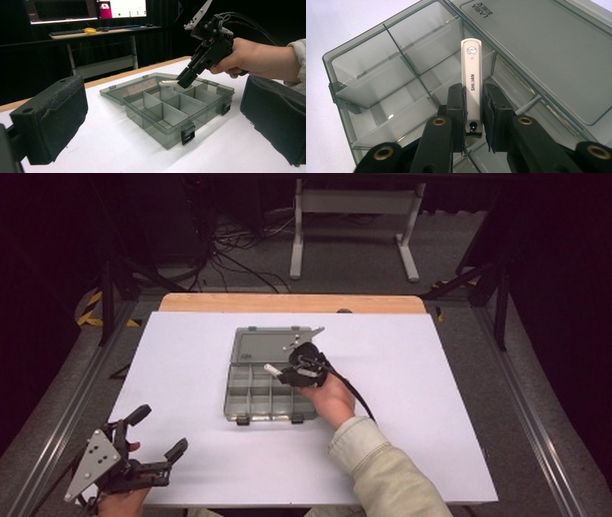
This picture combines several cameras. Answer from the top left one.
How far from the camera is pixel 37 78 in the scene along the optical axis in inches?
61.27

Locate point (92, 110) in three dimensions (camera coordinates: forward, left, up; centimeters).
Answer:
(35.7, 13.9, -5.5)

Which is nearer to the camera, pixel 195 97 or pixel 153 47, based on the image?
pixel 195 97

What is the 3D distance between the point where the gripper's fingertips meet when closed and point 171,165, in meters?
0.148

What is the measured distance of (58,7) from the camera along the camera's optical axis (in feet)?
4.575

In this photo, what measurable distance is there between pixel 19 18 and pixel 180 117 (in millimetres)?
1595

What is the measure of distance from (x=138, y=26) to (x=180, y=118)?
62.78 inches

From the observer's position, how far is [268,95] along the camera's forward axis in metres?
0.069

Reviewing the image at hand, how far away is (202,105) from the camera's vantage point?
283 millimetres

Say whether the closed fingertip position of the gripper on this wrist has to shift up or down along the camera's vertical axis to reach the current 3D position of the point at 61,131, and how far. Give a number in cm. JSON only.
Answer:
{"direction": "down", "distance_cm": 1.8}

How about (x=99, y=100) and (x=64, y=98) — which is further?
(x=99, y=100)

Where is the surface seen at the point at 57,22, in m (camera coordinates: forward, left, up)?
(1.417, 0.873, 0.584)

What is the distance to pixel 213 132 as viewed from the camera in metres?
0.269

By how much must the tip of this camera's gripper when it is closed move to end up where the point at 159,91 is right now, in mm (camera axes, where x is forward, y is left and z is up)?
(251, -4, -9)

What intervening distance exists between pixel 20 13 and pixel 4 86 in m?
0.710

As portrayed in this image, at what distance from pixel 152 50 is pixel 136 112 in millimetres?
2161

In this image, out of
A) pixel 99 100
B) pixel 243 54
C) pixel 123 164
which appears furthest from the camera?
pixel 99 100

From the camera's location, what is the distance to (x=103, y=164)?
220 millimetres

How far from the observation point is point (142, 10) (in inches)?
70.63

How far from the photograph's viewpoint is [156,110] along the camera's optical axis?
0.293 m

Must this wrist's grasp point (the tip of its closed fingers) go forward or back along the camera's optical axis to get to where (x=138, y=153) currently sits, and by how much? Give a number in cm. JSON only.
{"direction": "forward", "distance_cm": 12.5}

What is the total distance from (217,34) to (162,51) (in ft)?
7.197

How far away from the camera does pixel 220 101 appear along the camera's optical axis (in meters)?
0.291

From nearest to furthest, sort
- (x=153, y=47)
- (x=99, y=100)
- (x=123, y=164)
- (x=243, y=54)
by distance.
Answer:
(x=123, y=164)
(x=243, y=54)
(x=99, y=100)
(x=153, y=47)

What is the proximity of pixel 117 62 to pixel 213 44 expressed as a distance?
67.23 inches

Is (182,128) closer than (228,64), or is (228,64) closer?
(182,128)

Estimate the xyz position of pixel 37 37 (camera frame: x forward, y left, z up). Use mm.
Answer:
(1380, 1031, 441)
